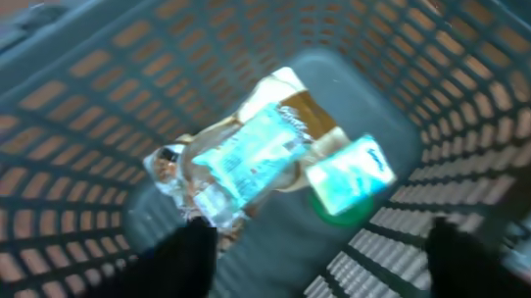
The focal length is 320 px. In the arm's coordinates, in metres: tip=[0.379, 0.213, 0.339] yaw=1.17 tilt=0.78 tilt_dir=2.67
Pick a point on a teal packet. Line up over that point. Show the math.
Teal packet: pixel (247, 156)
Spot straight below the gripper: (290, 228)
Gap right in the picture ≈ -0.052 m
Gap up in the picture ≈ 0.078 m
Picture right, in the arm's axes = (cos(yaw), sin(yaw)) = (cos(1.17), sin(1.17)) = (0.390, 0.921)
Picture up, in the arm's axes = (-sin(yaw), cos(yaw)) = (-0.921, 0.390)
Move = gap right × picture right + gap up × picture up = -0.052 × (0.390, 0.921) + 0.078 × (-0.921, 0.390) = (-0.092, -0.017) m
Target = tip + move = (0.379, 0.213) + (-0.092, -0.017) = (0.287, 0.196) m
Length of the move = √((-0.092)² + (-0.017)²) = 0.094 m
Lined up before the move (within 0.02 m)? 0.094 ≥ 0.02, so no
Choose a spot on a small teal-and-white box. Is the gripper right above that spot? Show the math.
Small teal-and-white box: pixel (350, 173)
Spot straight below the gripper: (290, 228)
Gap right in the picture ≈ 0.054 m
Gap up in the picture ≈ 0.052 m
Picture right, in the arm's axes = (cos(yaw), sin(yaw)) = (cos(1.17), sin(1.17)) = (0.390, 0.921)
Picture up, in the arm's axes = (-sin(yaw), cos(yaw)) = (-0.921, 0.390)
Move = gap right × picture right + gap up × picture up = 0.054 × (0.390, 0.921) + 0.052 × (-0.921, 0.390) = (-0.027, 0.070) m
Target = tip + move = (0.379, 0.213) + (-0.027, 0.070) = (0.352, 0.283) m
Length of the move = √((-0.027)² + 0.070²) = 0.075 m
Lined up (within 0.02 m)? 0.075 ≥ 0.02, so no
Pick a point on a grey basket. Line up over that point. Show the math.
Grey basket: pixel (467, 73)
Spot straight below the gripper: (290, 228)
Gap right in the picture ≈ 0.161 m
Gap up in the picture ≈ 0.142 m
Picture right, in the arm's axes = (cos(yaw), sin(yaw)) = (cos(1.17), sin(1.17)) = (0.390, 0.921)
Picture up, in the arm's axes = (-sin(yaw), cos(yaw)) = (-0.921, 0.390)
Move = gap right × picture right + gap up × picture up = 0.161 × (0.390, 0.921) + 0.142 × (-0.921, 0.390) = (-0.068, 0.204) m
Target = tip + move = (0.379, 0.213) + (-0.068, 0.204) = (0.311, 0.417) m
Length of the move = √((-0.068)² + 0.204²) = 0.215 m
Lined up before the move (within 0.02 m)? 0.215 ≥ 0.02, so no
